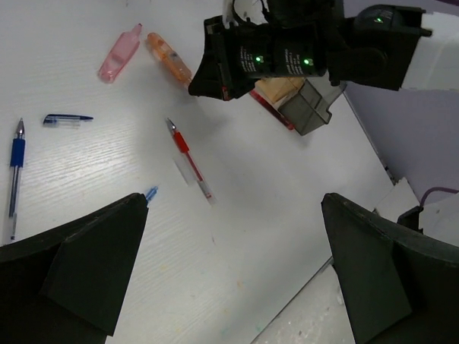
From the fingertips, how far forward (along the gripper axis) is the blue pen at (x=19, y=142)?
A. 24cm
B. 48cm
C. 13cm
C

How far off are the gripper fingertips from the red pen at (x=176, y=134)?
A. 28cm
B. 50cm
A

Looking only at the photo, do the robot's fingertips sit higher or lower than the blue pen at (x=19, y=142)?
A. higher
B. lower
B

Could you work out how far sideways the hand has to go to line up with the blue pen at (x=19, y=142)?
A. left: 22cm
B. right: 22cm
A

